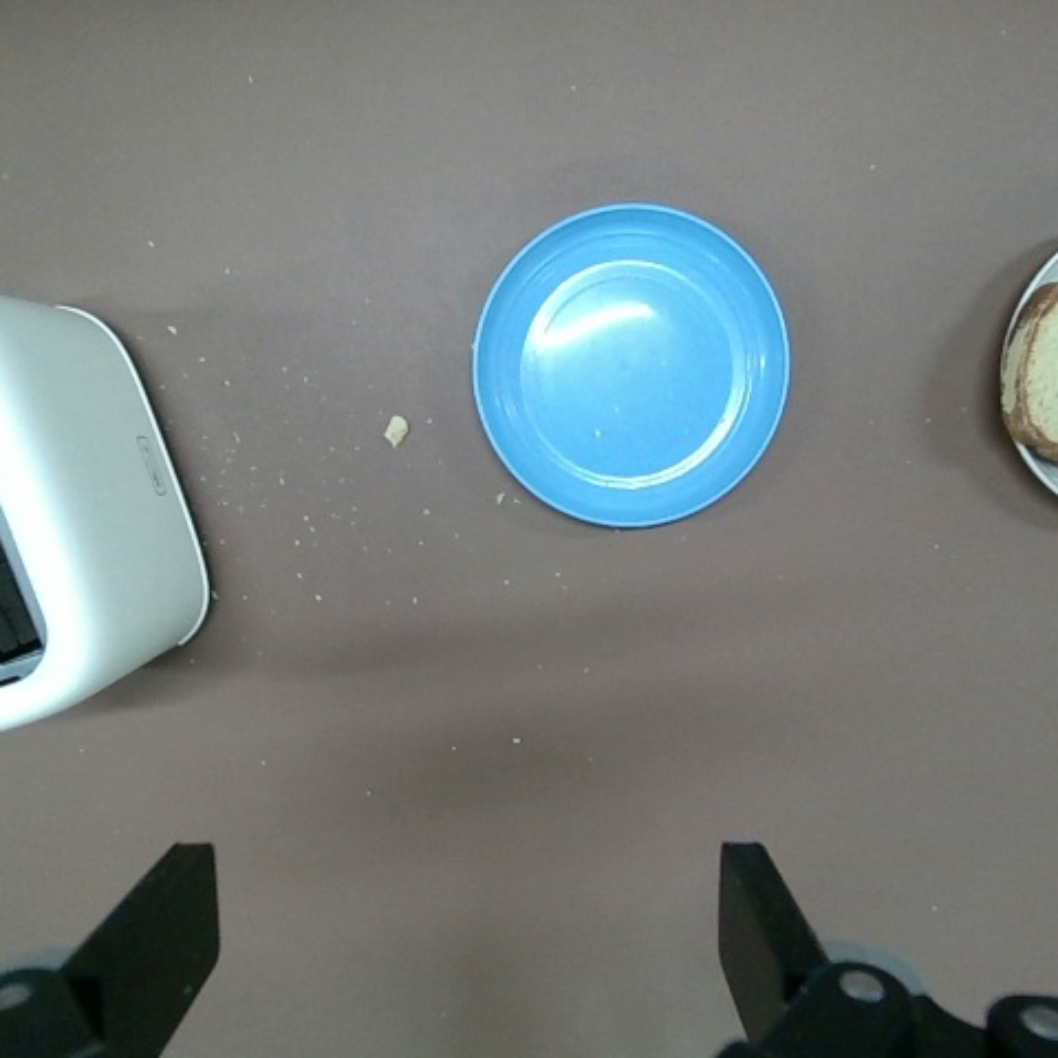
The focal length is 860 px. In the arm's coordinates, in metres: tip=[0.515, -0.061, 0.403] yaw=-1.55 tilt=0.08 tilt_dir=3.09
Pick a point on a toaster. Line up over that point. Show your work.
Toaster: at (1, 408)
Where the gripper would land: (513, 532)
Error right in the picture ≈ -0.238 m
Error up in the picture ≈ 0.088 m
Picture right, in the arm's axes = (cos(yaw), sin(yaw)) = (cos(-1.55), sin(-1.55)) = (0.021, -1.000)
Picture up, in the arm's axes = (-sin(yaw), cos(yaw)) = (1.000, 0.021)
Move = error right × picture right + error up × picture up = -0.238 × (0.021, -1.000) + 0.088 × (1.000, 0.021) = (0.083, 0.240) m
New position = tip + move = (0.515, -0.061) + (0.083, 0.240) = (0.598, 0.179) m
Distance to move = √(0.083² + 0.240²) = 0.254 m
Lined up before moving (within 0.02 m)? 0.254 ≥ 0.02, so no
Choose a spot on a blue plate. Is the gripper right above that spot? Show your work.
Blue plate: at (633, 362)
Where the gripper would land: (513, 532)
Error right in the picture ≈ 0.079 m
Error up in the picture ≈ 0.109 m
Picture right, in the arm's axes = (cos(yaw), sin(yaw)) = (cos(-1.55), sin(-1.55)) = (0.021, -1.000)
Picture up, in the arm's axes = (-sin(yaw), cos(yaw)) = (1.000, 0.021)
Move = error right × picture right + error up × picture up = 0.079 × (0.021, -1.000) + 0.109 × (1.000, 0.021) = (0.111, -0.077) m
New position = tip + move = (0.515, -0.061) + (0.111, -0.077) = (0.626, -0.138) m
Distance to move = √(0.111² + (-0.077)²) = 0.135 m
Lined up (within 0.02 m)? 0.135 ≥ 0.02, so no
